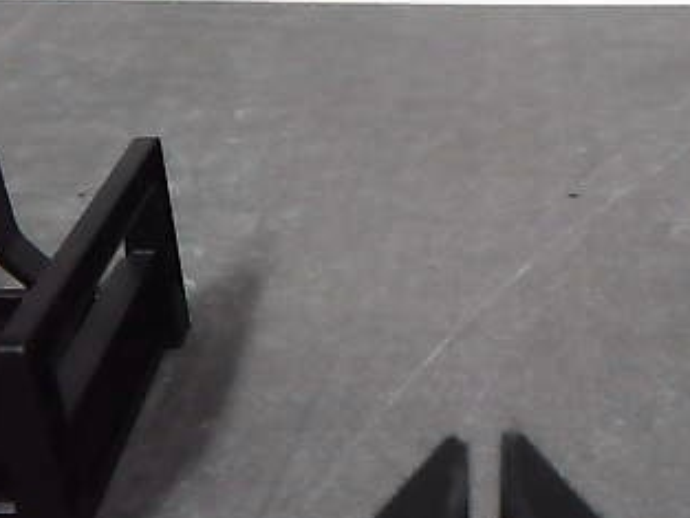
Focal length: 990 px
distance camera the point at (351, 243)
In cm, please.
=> approx. 43.1 centimeters
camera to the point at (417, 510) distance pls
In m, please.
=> approx. 0.101 meters
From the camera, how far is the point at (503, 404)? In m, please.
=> approx. 0.335 meters
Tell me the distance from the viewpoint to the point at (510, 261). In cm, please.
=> approx. 41.4 centimeters
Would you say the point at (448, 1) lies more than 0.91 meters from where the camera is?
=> no
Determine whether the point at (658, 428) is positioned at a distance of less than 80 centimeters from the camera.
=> yes
